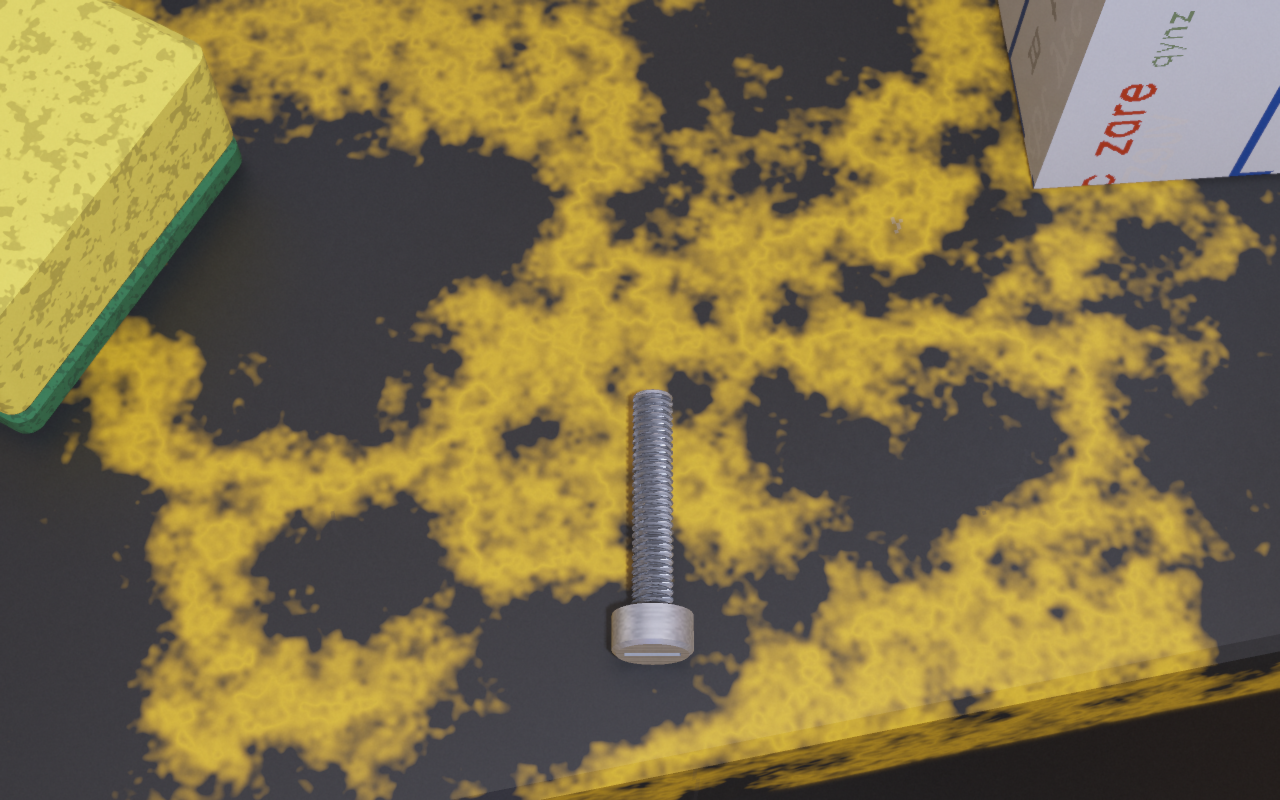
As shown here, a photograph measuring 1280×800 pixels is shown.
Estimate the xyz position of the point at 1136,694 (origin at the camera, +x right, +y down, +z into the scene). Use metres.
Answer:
(0.073, 0.043, 0.265)

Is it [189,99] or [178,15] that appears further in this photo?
[178,15]

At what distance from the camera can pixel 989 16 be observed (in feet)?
0.987

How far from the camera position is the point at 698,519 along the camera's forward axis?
264 mm

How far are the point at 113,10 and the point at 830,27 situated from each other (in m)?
0.114

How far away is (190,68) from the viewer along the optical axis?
0.856 feet

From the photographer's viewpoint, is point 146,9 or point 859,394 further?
point 146,9

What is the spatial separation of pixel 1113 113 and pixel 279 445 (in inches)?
5.23

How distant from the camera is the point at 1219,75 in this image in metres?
0.261

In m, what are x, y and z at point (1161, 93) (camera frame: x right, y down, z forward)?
(0.076, -0.045, 0.264)

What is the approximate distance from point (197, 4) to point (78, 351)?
6.8 centimetres

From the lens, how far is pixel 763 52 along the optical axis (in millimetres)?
298

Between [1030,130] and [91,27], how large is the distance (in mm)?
143

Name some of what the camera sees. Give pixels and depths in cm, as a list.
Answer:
- bolt (651,607): 24.7 cm

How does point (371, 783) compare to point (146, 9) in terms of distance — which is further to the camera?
point (146, 9)

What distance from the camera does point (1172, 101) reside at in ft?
0.873

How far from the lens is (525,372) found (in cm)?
27.4

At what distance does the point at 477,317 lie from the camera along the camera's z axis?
0.278 m
